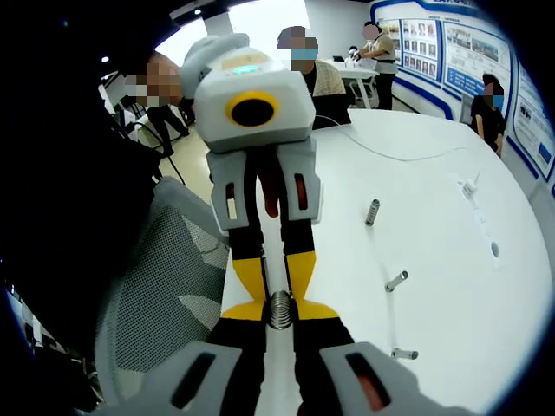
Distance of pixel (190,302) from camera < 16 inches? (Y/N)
Y
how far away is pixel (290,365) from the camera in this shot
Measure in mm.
around 187 millimetres
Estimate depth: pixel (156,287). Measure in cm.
around 21.6 centimetres
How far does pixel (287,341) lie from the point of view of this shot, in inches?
around 8.3 inches
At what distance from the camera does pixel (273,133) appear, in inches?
around 4.2 inches
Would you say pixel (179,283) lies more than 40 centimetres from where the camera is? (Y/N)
N
